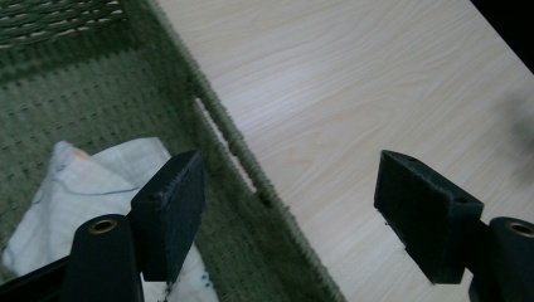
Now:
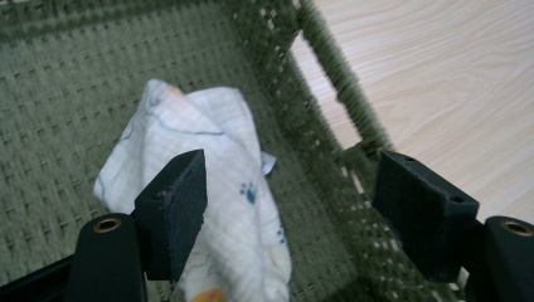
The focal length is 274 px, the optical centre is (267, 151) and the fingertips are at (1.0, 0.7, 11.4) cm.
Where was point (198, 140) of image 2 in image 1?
[107, 200]
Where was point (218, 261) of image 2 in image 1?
out of view
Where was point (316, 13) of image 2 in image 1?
[201, 76]
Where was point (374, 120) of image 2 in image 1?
[260, 173]
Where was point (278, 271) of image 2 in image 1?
out of view
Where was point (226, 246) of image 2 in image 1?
out of view
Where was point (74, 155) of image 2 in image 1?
out of view
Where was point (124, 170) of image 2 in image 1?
[35, 236]
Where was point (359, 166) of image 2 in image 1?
[262, 211]
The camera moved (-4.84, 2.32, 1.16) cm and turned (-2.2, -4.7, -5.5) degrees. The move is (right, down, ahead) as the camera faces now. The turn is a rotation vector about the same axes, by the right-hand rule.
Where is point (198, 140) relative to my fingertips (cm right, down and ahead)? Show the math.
Same point in image 1: (107, 200)
Lens distortion: small
Corrected for the turn = (107, 200) rotated by (2.2, 4.7, 5.5) degrees = (133, 174)
Disparity in x = 133 − 198 = -65 px
Pixels from centre = 133 − 267 = -134 px
Depth = (focal length × move right − pixels from centre × move ahead) / disparity = (274 × (-4.84) − (-134) × 1.16) / (-65) = (-1326.16 − (-155.44)) / (-65) = -1170.72 / (-65) = 18.0 cm
Right of the camera = (x − centre x) × depth / focal length = (198 − 267) × 18.0 / 274 = -4.5 cm
Down from the camera = (y − centre y) × depth / focal length = (140 − 151) × 18.0 / 274 = -0.7 cm
From the fingertips = (right, down, depth) − fingertips = (-4.5, -0.7, 18.0) − (1.0, 0.7, 11.4) = (-5.5, -1.4, 6.6) cm
Would closing now pinch that exact spot? no
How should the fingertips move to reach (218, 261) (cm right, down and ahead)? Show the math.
Same point in image 1: out of view, so can't triangulate
Depth by eye ≈ 15.3 cm
Right of the camera = (x − centre x) × depth / focal length = (218 − 267) × 15.3 / 274 = -2.7 cm
Down from the camera = (y − centre y) × depth / focal length = (261 − 151) × 15.3 / 274 = 6.1 cm
From the fingertips = (right, down, depth) − fingertips = (-2.7, 6.1, 15.3) − (1.0, 0.7, 11.4) = (-3.7, 5.4, 3.9) cm
Would closing now pinch that exact spot? no
